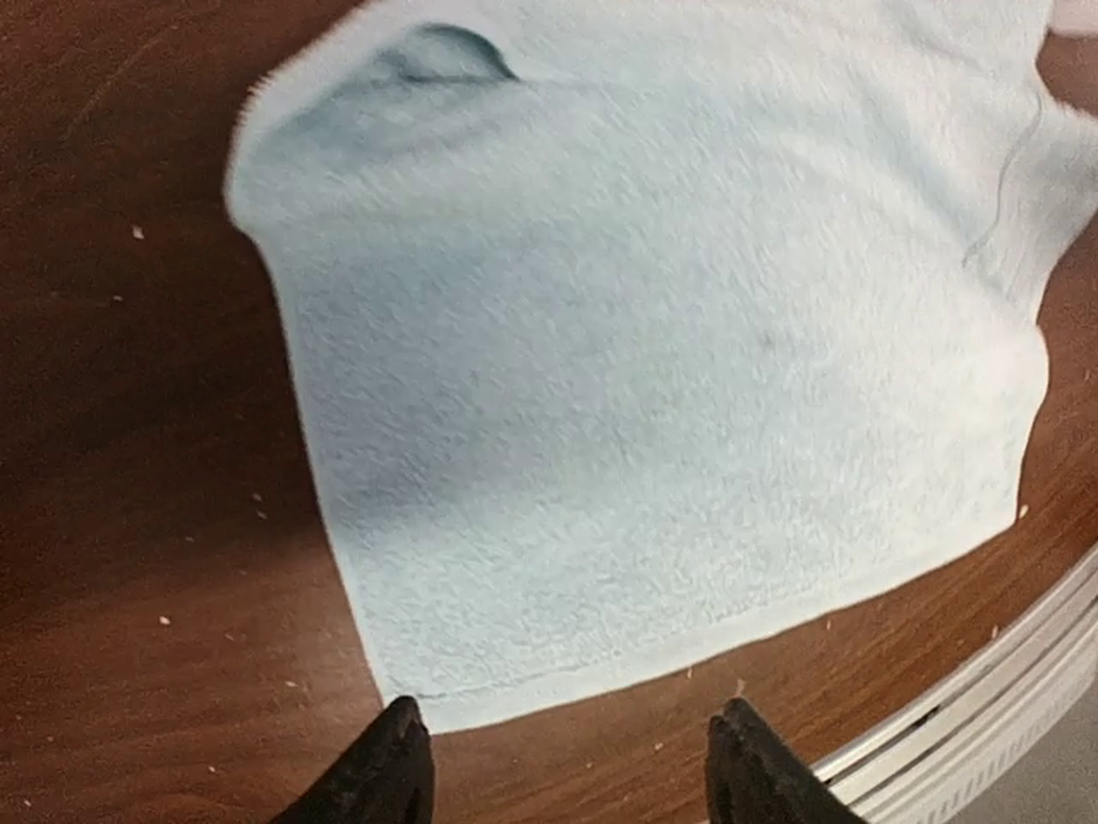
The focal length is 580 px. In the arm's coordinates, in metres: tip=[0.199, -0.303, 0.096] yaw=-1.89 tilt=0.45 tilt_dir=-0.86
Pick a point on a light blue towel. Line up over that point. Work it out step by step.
Light blue towel: at (661, 287)
Going straight down, the gripper lands at: (503, 585)
Gap right in the image ≈ 0.051 m
Gap up in the image ≈ 0.096 m
Image right, in the arm's axes = (cos(yaw), sin(yaw)) = (cos(-1.89), sin(-1.89)) = (-0.314, -0.949)
Image up, in the arm's axes = (-sin(yaw), cos(yaw)) = (0.949, -0.314)
Move = gap right * image right + gap up * image up = 0.051 * (-0.314, -0.949) + 0.096 * (0.949, -0.314) = (0.075, -0.079) m
New position = tip + move = (0.199, -0.303) + (0.075, -0.079) = (0.274, -0.382) m
Distance to move = sqrt(0.075^2 + (-0.079)^2) = 0.109 m
Already lined up (within 0.02 m)? 0.109 >= 0.02, so no
